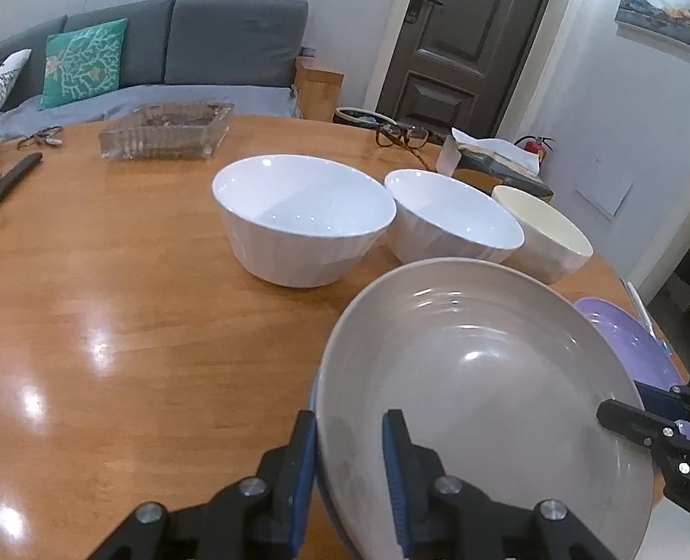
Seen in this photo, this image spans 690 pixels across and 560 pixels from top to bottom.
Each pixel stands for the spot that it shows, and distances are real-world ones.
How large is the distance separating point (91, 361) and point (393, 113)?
2117mm

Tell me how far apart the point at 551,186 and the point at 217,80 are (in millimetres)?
1891

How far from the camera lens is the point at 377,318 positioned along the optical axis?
166 mm

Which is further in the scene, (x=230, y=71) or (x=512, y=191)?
(x=230, y=71)

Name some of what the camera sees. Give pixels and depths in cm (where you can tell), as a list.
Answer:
- remote [8, 181]
- round wooden table [67, 314]: 16.9 cm
- purple plate [629, 331]: 28.3 cm
- large grey plate [487, 411]: 16.2 cm
- glass tray [167, 130]

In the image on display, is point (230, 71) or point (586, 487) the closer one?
point (586, 487)

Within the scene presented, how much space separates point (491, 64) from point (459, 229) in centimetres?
213.8

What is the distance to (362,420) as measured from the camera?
135 millimetres

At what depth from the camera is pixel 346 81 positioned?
158.4 centimetres

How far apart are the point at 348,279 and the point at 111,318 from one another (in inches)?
6.50

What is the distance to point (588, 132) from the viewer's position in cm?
147.9

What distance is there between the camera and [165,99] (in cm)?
102.5

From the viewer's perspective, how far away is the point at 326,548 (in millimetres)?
113

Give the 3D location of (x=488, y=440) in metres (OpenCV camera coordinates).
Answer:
(0.073, 0.078, 0.151)

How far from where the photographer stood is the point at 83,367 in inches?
5.78

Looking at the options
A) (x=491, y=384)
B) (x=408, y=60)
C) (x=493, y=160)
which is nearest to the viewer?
(x=491, y=384)

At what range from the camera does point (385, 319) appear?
17.0 centimetres

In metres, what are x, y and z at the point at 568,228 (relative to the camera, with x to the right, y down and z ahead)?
(0.245, -0.066, 0.326)
